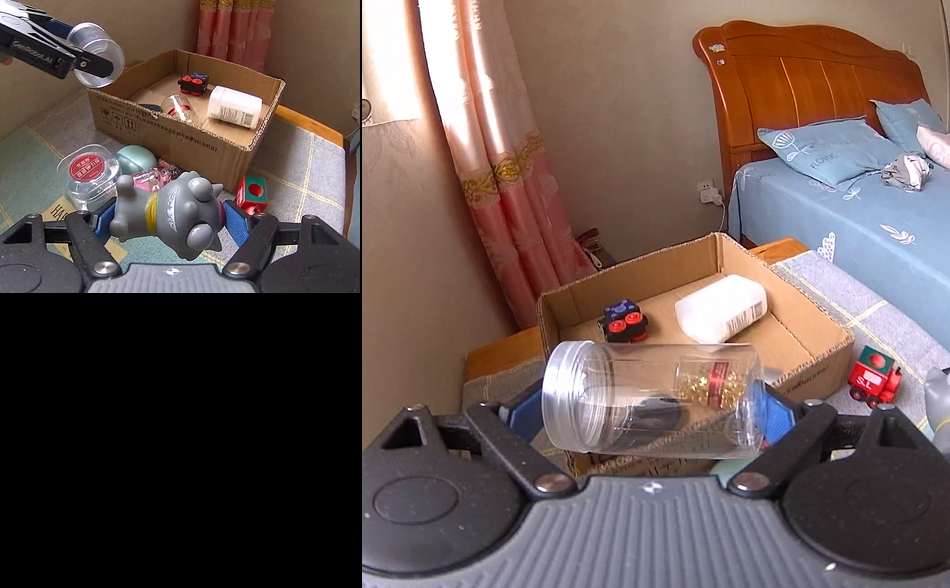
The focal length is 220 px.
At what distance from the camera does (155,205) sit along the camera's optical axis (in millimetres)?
118

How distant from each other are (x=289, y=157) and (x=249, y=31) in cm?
71.0

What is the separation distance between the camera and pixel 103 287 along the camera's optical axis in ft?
0.152

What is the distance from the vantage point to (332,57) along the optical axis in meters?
1.022

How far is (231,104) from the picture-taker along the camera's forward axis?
342mm

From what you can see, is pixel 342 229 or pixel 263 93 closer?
pixel 342 229

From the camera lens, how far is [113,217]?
0.111 m

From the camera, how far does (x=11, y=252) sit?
0.051 metres

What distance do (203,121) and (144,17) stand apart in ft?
1.285

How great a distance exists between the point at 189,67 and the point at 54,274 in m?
0.492

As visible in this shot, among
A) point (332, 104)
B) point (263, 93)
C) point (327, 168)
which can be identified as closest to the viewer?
point (327, 168)

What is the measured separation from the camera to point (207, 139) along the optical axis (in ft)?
0.830

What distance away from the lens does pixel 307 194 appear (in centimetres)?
28.8

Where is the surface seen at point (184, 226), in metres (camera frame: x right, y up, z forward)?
(0.002, -0.040, 0.108)

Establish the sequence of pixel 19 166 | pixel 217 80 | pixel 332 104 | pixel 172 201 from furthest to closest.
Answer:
pixel 332 104 > pixel 217 80 > pixel 19 166 > pixel 172 201

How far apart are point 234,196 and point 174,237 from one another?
18.8 cm

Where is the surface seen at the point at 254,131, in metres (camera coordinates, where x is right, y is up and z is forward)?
(0.120, 0.024, 0.352)

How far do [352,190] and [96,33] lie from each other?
114.3cm

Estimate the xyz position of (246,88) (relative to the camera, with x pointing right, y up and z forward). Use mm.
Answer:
(139, 121, 445)

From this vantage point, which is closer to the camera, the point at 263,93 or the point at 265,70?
the point at 263,93

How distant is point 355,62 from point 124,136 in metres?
1.348

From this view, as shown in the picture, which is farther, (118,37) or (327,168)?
(118,37)

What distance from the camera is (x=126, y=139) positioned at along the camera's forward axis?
33.7cm
